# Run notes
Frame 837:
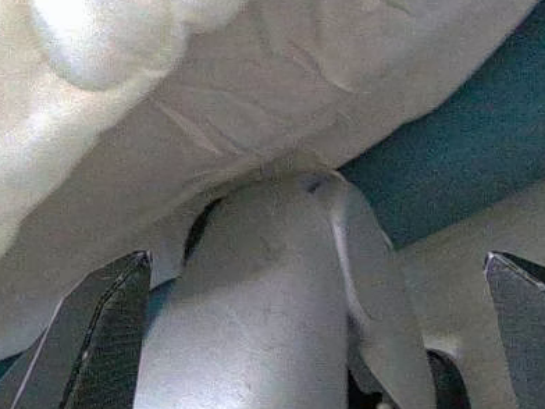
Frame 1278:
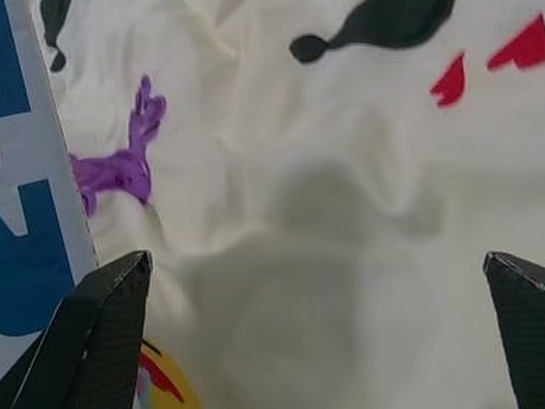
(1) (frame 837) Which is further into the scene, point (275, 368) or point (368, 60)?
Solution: point (368, 60)
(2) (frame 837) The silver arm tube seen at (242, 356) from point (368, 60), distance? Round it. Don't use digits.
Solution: five inches
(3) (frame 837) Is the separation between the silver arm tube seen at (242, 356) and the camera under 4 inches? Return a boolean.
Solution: false
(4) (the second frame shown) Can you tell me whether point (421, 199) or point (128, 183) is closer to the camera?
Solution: point (421, 199)
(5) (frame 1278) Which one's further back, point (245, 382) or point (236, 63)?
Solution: point (236, 63)
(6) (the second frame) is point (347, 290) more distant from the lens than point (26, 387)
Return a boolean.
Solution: true
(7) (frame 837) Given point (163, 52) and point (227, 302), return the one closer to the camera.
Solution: point (163, 52)
